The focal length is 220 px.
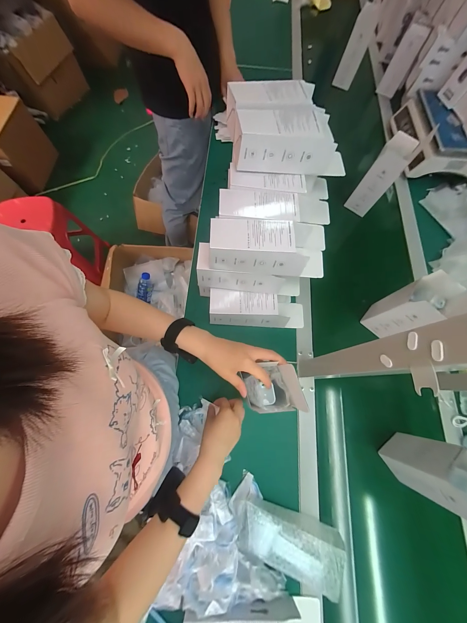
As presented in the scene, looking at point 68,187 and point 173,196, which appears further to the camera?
point 68,187

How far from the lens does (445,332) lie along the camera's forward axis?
0.617ft

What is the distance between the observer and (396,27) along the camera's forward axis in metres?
0.93

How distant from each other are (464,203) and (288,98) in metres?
0.71

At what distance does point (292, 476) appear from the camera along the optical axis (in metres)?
0.53

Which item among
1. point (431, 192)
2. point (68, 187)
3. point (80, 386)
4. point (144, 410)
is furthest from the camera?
point (68, 187)

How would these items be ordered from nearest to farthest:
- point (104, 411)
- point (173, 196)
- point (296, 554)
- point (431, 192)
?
point (104, 411) < point (296, 554) < point (431, 192) < point (173, 196)

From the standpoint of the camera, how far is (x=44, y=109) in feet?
5.45

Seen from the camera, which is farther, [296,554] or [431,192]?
[431,192]

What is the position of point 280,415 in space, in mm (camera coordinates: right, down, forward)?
(142, 316, 683)

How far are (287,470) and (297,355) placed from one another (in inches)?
11.06

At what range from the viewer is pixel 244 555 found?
401 mm

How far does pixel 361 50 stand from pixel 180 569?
62.37 inches

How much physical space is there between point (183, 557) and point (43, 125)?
263.7 centimetres

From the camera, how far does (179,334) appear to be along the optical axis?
0.37 metres

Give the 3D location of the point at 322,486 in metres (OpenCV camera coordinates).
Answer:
(0.190, 0.374, 0.478)

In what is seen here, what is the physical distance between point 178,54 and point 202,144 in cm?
24.7

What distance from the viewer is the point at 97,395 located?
0.656 feet

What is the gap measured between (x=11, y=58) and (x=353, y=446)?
10.021 ft

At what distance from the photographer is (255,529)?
39.6 cm

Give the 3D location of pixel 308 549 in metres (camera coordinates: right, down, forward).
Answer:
(0.138, 0.438, 0.412)

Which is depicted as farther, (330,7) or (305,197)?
(330,7)

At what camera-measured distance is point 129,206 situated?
5.255ft
